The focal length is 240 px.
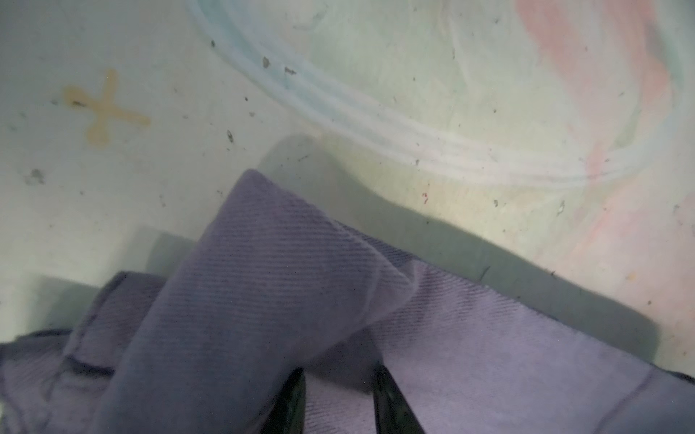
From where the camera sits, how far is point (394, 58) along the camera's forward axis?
0.101 metres

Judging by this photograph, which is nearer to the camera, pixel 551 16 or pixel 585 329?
pixel 551 16

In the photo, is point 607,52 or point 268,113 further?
point 607,52

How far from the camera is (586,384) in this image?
5.54 inches

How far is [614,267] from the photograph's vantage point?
0.156 m

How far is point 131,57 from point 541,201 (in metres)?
0.189

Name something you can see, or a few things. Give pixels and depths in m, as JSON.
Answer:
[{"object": "trousers", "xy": [489, 357], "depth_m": 0.116}]

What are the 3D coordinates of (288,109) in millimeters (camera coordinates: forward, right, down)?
(93, -21, -42)

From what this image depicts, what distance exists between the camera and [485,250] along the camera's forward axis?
0.127m

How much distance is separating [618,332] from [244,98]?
26.3cm

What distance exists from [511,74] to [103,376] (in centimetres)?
20.2

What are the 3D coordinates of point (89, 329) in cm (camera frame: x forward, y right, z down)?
(8.0, -8.4, 3.2)

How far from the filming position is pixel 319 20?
9.2 centimetres

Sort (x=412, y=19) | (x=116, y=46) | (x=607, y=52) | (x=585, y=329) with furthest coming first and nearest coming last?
(x=585, y=329)
(x=607, y=52)
(x=412, y=19)
(x=116, y=46)

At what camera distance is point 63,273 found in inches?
3.22

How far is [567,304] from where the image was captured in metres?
0.149

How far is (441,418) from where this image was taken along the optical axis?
0.378ft

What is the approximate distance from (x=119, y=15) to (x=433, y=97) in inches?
4.56
